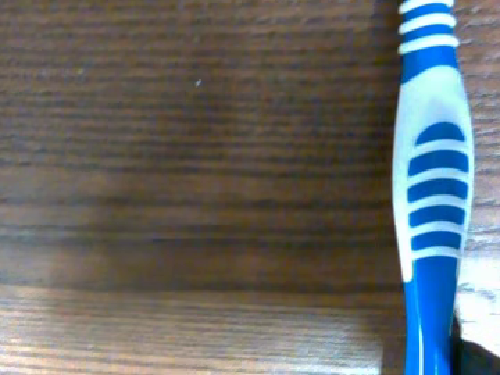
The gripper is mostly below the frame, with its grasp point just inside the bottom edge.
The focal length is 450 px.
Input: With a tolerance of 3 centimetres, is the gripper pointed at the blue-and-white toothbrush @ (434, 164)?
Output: No
